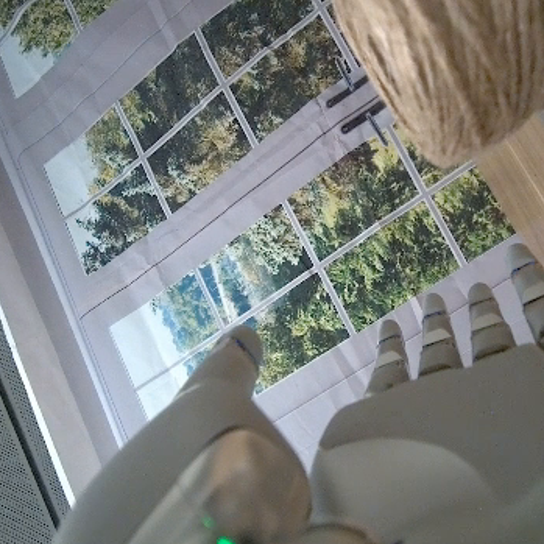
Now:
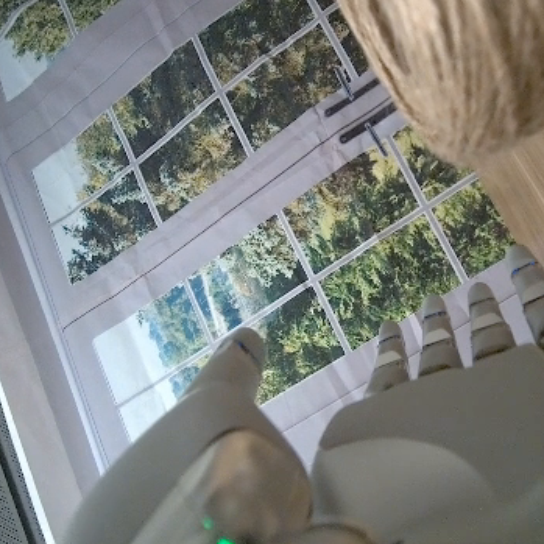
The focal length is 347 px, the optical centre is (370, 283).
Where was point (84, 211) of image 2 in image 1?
[96, 204]
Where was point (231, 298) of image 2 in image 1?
[240, 285]
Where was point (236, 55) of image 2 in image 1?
[238, 48]
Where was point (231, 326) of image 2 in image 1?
[240, 312]
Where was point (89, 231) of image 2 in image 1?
[102, 223]
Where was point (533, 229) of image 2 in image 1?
[528, 214]
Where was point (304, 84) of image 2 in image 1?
[306, 76]
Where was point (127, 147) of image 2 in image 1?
[135, 141]
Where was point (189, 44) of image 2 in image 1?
[192, 38]
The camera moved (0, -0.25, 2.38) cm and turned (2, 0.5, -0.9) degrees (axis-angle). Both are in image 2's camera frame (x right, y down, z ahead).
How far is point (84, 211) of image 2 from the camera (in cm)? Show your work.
In image 1: (96, 204)
Lens distortion: small, but non-square pixels can throw off triangulation
Depth by eye ≈ 63.1 cm
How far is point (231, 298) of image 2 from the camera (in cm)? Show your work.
In image 1: (240, 285)
Lens distortion: small
With the camera's turn undone = (240, 285) rotated by (-2, -0.5, 0.9) degrees = (236, 295)
Shift in x = 236 - 231 = 5 px, too small to triangulate
Depth by eye ≈ 56.4 cm
